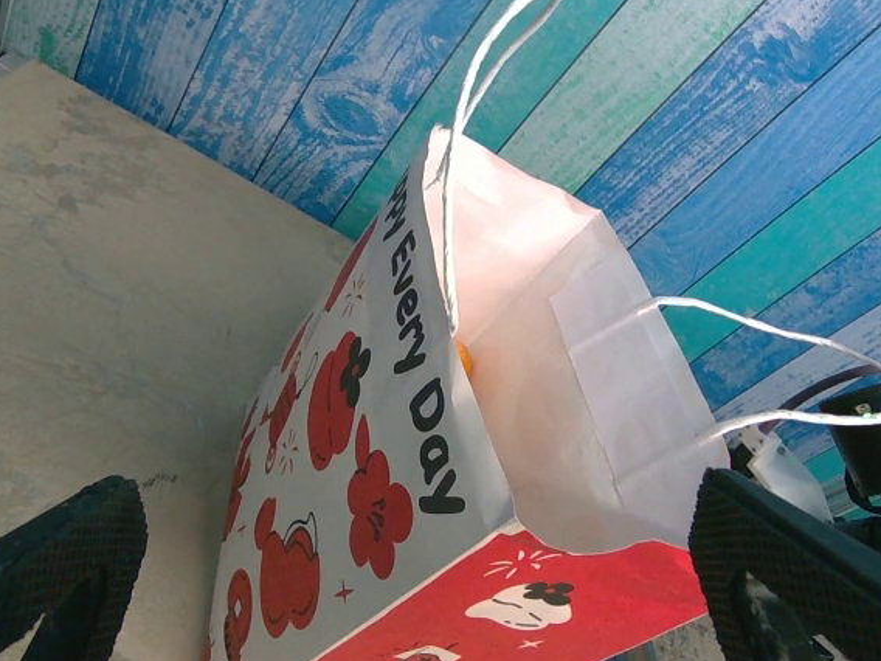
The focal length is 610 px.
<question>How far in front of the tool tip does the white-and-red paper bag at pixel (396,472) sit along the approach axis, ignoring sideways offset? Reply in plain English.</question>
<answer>For the fingertips to be even with the white-and-red paper bag at pixel (396,472), the arm must advance 7.8 cm.</answer>
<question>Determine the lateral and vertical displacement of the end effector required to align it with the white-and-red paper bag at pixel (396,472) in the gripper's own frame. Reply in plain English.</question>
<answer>To center the white-and-red paper bag at pixel (396,472) on the tool axis, the gripper moves 0.7 cm to the left and 6.6 cm down.</answer>
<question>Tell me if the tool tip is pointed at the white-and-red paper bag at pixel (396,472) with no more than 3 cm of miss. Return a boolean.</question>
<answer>False</answer>
